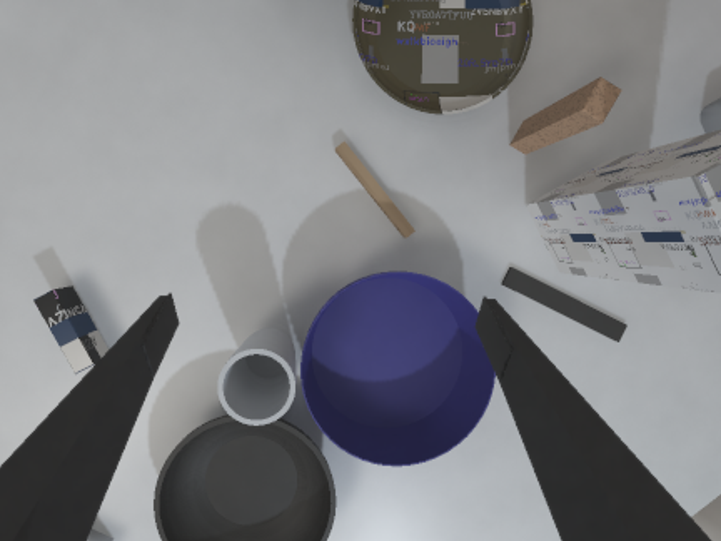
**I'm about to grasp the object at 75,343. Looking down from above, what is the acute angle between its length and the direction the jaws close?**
62°

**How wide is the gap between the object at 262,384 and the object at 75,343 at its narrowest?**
0.10 m

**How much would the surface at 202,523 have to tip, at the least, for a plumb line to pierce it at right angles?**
33°

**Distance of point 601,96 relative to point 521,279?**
0.14 m

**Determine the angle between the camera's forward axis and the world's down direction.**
8°

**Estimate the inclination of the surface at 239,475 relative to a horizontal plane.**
0°

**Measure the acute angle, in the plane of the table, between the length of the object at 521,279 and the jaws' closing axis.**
26°

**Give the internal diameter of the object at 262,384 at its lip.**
0.04 m

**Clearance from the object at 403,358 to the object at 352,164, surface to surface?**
0.03 m

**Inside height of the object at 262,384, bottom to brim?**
0.07 m

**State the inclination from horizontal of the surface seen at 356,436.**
79°

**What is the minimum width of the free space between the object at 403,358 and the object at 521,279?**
0.05 m

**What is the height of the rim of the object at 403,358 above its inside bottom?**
0.04 m

